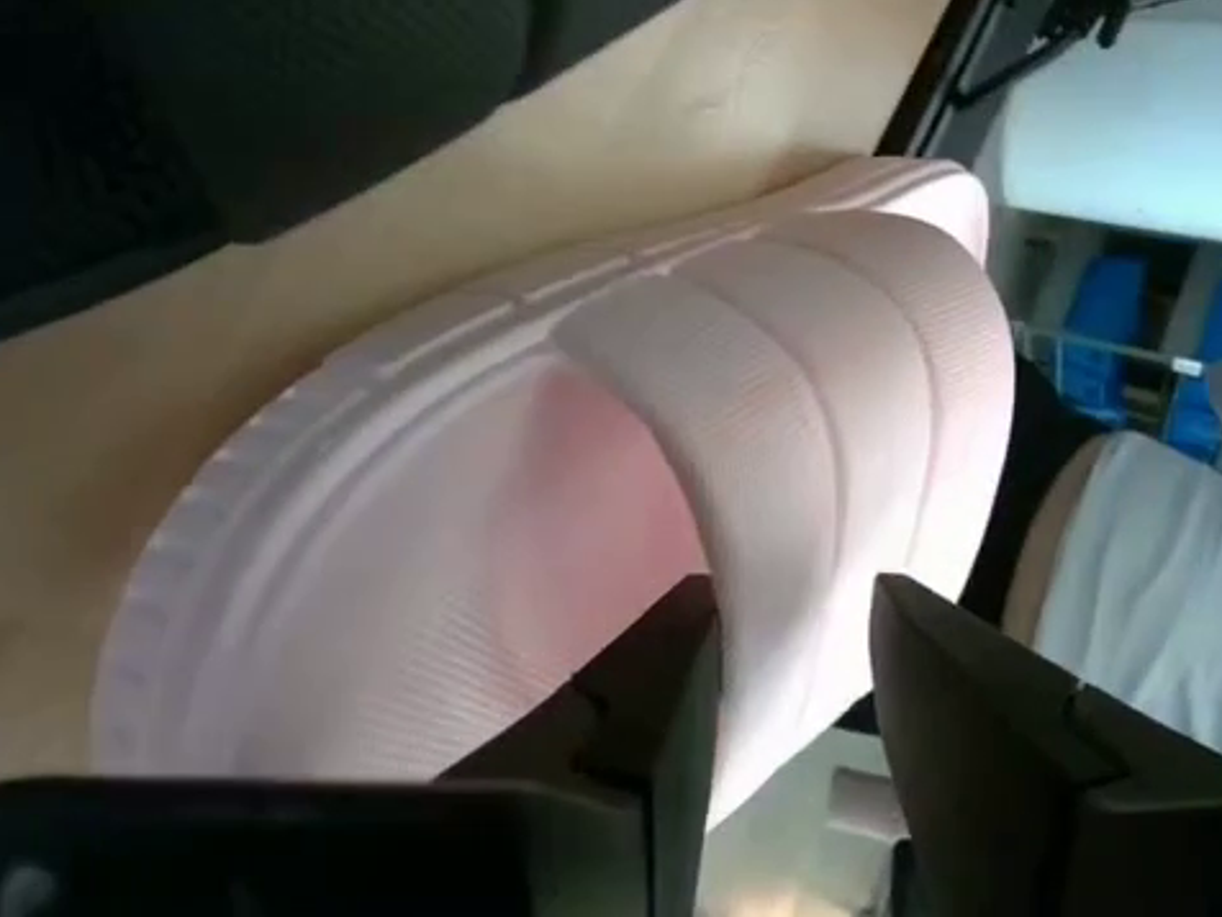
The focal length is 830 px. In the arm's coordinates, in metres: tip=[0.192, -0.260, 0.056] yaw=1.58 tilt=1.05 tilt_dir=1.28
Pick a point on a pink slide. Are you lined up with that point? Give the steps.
Pink slide: pixel (699, 399)
Going straight down, the gripper lands at: (769, 608)
Offset right in the image ~ 0.001 m
Offset up in the image ~ 0.027 m
Image right, in the arm's axes = (cos(yaw), sin(yaw)) = (cos(1.58), sin(1.58)) = (-0.009, 1.000)
Image up, in the arm's axes = (-sin(yaw), cos(yaw)) = (-1.000, -0.009)
Move = offset right * image right + offset up * image up = 0.001 * (-0.009, 1.000) + 0.027 * (-1.000, -0.009) = (-0.027, 0.001) m
New position = tip + move = (0.192, -0.260) + (-0.027, 0.001) = (0.165, -0.259) m
Distance to move = sqrt((-0.027)**2 + 0.001**2) = 0.027 m
Lined up (within 0.02 m)? 0.027 >= 0.02, so no
